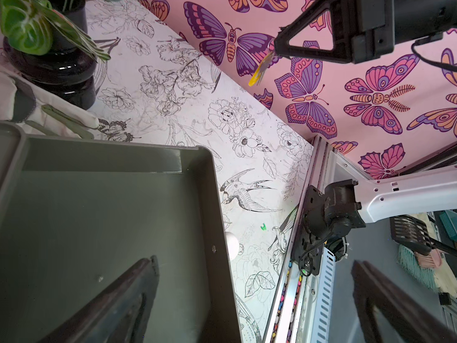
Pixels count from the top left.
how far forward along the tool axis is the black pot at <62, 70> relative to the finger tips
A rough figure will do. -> 27 centimeters
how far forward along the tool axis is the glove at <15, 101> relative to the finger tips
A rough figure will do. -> 25 centimeters
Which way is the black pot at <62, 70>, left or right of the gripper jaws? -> left
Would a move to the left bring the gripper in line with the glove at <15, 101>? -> yes
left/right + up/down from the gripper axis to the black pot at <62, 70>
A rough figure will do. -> left: 29 centimeters, then up: 5 centimeters
